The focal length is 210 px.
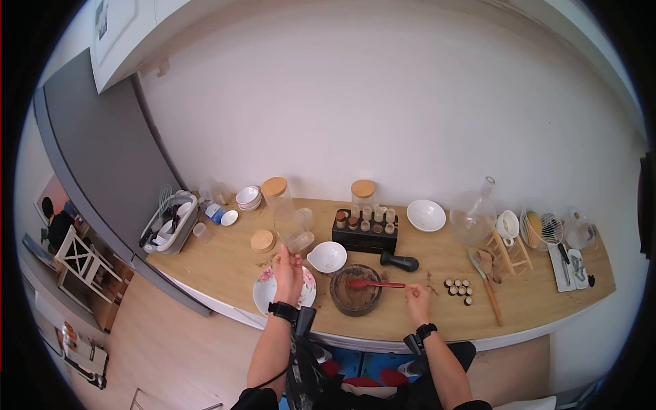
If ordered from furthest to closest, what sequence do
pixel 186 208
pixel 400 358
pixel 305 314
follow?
pixel 400 358 → pixel 186 208 → pixel 305 314

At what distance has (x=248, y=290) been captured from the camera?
622 mm

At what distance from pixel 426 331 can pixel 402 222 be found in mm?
401

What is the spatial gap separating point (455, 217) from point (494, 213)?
151 mm

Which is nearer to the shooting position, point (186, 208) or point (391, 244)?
point (391, 244)

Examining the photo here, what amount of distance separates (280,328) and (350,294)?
0.226 meters

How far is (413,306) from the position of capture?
0.481 meters

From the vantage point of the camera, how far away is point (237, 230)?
2.730 feet

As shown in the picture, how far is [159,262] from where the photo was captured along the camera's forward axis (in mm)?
727

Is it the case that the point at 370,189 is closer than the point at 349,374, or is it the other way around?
the point at 370,189

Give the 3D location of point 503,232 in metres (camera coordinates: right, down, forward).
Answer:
(0.607, 0.093, 0.573)

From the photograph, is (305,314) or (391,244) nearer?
(305,314)

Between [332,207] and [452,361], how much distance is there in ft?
2.319

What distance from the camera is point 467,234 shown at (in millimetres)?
658

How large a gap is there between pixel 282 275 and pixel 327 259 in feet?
0.801

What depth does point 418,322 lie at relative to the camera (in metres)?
0.442

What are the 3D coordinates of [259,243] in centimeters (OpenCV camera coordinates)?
(-28.0, 13.6, 73.4)

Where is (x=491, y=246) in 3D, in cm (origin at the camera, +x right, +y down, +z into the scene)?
(59.2, 15.4, 62.3)

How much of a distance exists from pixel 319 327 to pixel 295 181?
588mm

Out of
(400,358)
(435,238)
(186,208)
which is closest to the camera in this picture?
(435,238)

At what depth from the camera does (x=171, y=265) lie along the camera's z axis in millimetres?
717

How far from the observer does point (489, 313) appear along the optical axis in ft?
1.579

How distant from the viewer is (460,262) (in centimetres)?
61.2
